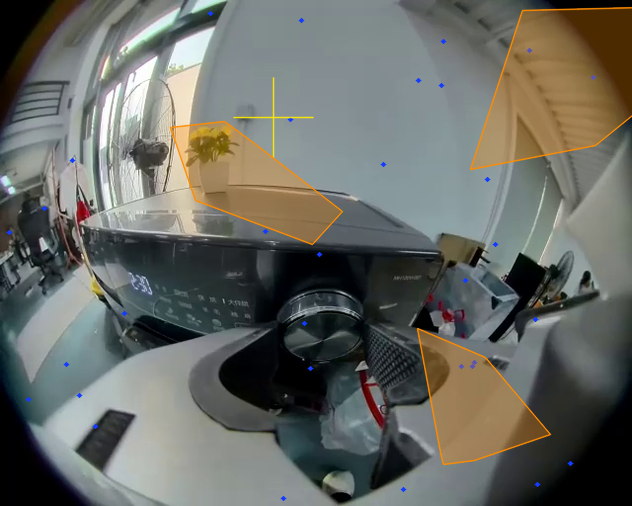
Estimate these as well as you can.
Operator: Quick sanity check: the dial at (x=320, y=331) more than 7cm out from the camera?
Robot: Yep
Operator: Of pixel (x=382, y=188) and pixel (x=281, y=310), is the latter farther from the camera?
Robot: Nope
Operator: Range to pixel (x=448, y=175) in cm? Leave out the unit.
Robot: 72.2
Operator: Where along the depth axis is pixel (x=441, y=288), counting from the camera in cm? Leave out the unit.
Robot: 102.2
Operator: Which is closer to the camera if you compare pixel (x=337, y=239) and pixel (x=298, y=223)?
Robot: pixel (x=337, y=239)
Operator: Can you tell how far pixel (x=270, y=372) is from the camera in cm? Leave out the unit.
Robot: 8.9
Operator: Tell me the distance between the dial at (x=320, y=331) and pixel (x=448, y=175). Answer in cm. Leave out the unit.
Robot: 117.5
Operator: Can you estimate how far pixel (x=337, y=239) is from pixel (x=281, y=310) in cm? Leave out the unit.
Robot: 6.1
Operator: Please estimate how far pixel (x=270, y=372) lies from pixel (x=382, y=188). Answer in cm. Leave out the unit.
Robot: 92.3
